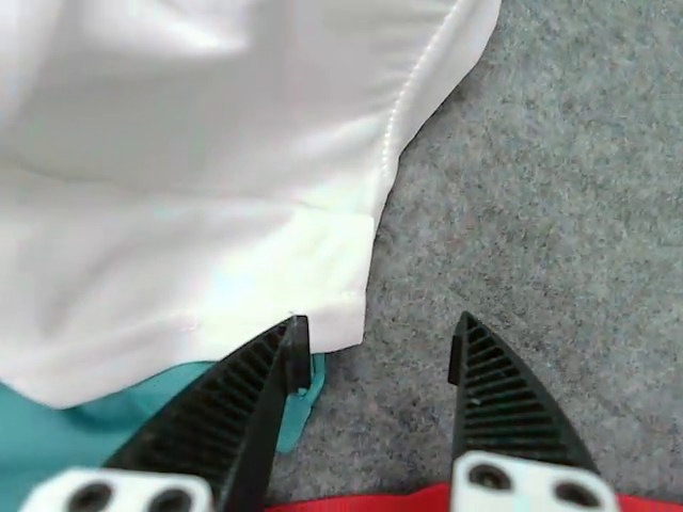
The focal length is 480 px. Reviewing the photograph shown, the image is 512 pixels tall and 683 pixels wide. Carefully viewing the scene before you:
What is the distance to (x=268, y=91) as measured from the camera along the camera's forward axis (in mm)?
124

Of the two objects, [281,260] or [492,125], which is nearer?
[281,260]

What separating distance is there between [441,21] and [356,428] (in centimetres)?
13.2

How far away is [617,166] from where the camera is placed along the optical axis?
0.201 meters

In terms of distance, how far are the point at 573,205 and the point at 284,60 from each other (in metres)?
0.134

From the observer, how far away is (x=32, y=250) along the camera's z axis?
10.3 cm

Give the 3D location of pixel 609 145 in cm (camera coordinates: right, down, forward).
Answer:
(11.6, -4.4, 20.1)

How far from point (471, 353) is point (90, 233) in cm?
9.2

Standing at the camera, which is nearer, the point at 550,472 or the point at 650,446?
the point at 550,472

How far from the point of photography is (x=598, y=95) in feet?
0.667

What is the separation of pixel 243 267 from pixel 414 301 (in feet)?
0.227

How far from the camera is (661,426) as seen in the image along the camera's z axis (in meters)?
0.190

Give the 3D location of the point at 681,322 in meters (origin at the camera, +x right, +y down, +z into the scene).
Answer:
(0.143, 0.029, 0.198)

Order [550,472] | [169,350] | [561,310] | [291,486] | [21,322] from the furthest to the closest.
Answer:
[561,310]
[291,486]
[169,350]
[21,322]
[550,472]

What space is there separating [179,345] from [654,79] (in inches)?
8.72

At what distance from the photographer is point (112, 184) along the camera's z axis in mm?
115

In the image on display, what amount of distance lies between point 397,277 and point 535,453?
97 millimetres

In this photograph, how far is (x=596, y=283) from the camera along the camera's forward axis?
192mm

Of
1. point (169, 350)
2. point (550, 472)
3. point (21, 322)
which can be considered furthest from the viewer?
point (169, 350)

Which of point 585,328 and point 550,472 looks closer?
point 550,472

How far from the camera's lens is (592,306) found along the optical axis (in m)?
0.191

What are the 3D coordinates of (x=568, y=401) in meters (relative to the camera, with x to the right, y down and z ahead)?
(0.090, 0.056, 0.184)

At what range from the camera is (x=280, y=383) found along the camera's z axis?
0.370ft
